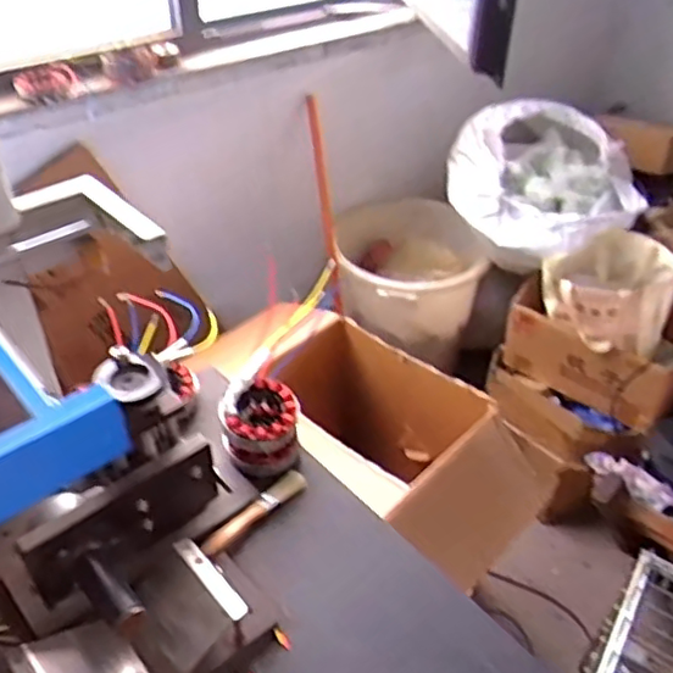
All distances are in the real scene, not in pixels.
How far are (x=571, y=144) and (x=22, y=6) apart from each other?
1.264 metres

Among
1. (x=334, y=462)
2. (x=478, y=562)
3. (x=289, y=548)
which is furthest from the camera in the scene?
(x=478, y=562)

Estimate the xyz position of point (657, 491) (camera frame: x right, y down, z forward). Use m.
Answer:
(0.489, 0.237, 1.083)

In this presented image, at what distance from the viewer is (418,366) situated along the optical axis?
4.641 feet

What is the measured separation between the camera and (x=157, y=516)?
0.709 meters

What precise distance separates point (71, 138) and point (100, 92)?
11.2 cm

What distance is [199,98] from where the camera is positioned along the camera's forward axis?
4.868 ft

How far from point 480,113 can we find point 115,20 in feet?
2.747

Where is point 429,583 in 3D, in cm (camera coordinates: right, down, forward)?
(9.5, 25.1, 72.4)

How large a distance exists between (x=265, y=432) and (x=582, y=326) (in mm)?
939

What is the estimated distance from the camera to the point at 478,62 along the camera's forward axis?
137.3 cm

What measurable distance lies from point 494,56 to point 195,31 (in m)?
0.624

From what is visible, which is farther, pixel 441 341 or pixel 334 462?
pixel 441 341

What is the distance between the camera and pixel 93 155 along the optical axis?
1447 mm

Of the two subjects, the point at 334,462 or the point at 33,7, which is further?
the point at 33,7

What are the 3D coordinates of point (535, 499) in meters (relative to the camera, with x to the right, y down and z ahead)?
(0.456, 0.372, 1.626)

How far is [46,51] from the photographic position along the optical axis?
1576mm

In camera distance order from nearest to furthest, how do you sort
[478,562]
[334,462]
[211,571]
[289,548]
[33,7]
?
[211,571]
[289,548]
[334,462]
[33,7]
[478,562]

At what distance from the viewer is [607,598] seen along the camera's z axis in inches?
57.40

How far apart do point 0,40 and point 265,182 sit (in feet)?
2.128

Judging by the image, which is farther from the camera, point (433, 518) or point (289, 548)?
point (433, 518)

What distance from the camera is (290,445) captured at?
0.832 meters

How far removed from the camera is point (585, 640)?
57.51 inches
